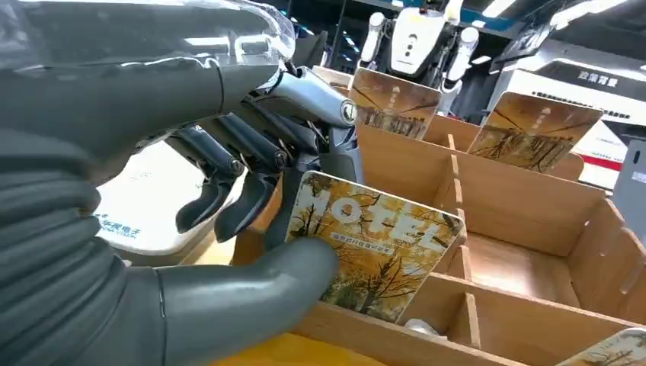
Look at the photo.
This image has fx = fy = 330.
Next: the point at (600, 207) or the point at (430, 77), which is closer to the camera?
the point at (600, 207)
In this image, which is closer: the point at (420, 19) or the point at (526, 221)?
the point at (526, 221)
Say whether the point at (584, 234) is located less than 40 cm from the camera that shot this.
yes
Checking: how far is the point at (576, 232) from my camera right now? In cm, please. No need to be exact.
about 22 cm
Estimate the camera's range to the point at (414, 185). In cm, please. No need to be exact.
about 24 cm
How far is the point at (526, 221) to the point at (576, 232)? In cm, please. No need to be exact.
about 3 cm
